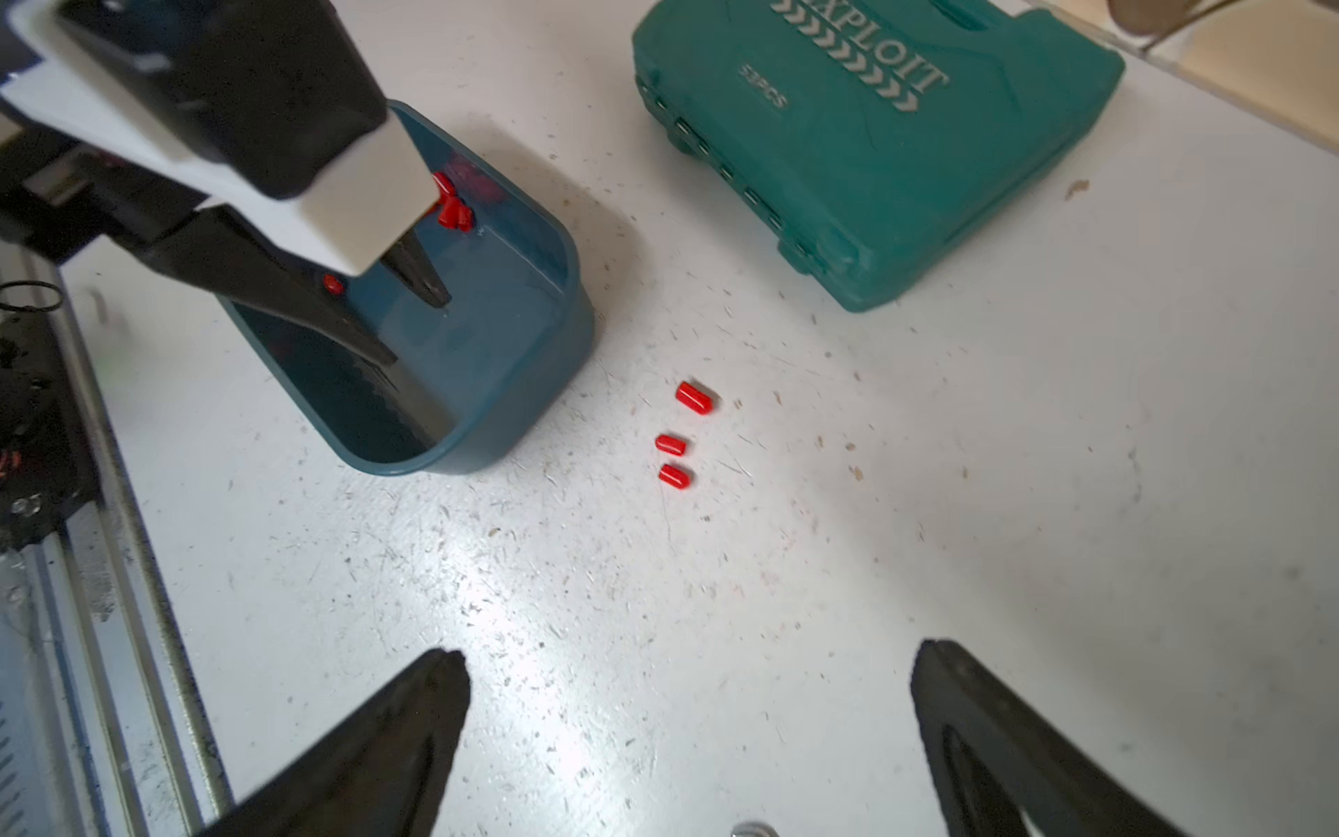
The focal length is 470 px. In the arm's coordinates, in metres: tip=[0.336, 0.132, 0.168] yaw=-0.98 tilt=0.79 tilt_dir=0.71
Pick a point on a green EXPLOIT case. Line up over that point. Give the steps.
Green EXPLOIT case: pixel (876, 117)
Spot straight below the gripper: (718, 614)
Error right in the picture: about 0.094 m
Error up in the picture: about 0.246 m
Picture right, in the arm's axes = (cos(yaw), sin(yaw)) = (cos(-0.98), sin(-0.98)) = (0.557, -0.830)
Picture up, in the arm's axes = (-sin(yaw), cos(yaw)) = (0.830, 0.557)
Move = error right * picture right + error up * picture up = 0.094 * (0.557, -0.830) + 0.246 * (0.830, 0.557) = (0.257, 0.059) m
Target = tip + move = (0.336, 0.132) + (0.257, 0.059) = (0.593, 0.191) m
Length of the move = sqrt(0.257^2 + 0.059^2) = 0.264 m
Lined up before moving (within 0.02 m)? 0.264 >= 0.02, so no
